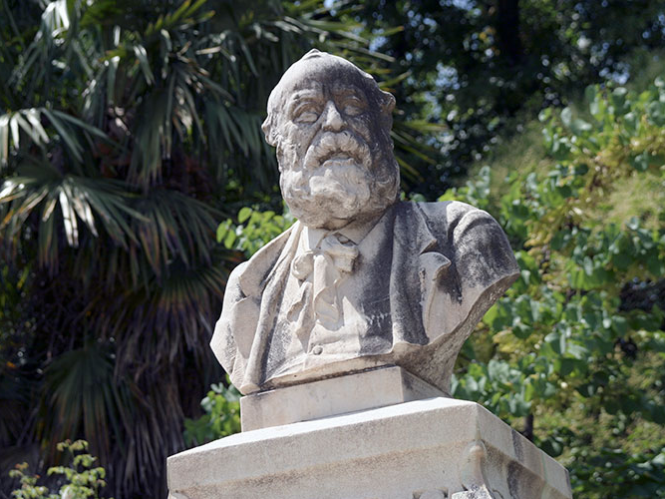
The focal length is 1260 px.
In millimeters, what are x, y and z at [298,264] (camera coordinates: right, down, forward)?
(-108, 49, 3999)

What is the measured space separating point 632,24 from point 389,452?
9.26 meters

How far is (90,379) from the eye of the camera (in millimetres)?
8597

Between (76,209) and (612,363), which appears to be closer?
(612,363)

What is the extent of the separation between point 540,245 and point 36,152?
4073 millimetres

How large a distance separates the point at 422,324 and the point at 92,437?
5.10 meters

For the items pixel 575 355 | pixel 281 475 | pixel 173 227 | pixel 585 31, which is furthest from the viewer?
pixel 585 31

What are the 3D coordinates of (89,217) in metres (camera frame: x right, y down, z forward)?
(-1.56, -0.21, 8.04)

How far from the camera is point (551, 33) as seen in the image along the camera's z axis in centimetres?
1335

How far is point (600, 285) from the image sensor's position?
22.1 feet

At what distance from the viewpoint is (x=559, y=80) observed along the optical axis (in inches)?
497

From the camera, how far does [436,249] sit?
12.8 ft

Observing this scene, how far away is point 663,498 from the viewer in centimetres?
680

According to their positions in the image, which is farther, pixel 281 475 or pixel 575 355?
pixel 575 355

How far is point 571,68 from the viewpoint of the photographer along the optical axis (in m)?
12.9

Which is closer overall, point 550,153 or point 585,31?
point 550,153

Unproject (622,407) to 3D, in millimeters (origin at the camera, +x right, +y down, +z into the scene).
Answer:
(1655, 901, 7181)

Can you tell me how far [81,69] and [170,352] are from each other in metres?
2.60

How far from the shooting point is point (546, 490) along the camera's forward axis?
3.98m

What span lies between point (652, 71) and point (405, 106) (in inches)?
104

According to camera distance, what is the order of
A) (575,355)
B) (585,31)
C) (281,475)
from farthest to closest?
(585,31), (575,355), (281,475)

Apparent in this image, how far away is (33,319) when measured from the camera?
957 centimetres

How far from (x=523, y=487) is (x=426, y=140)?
8.87 m
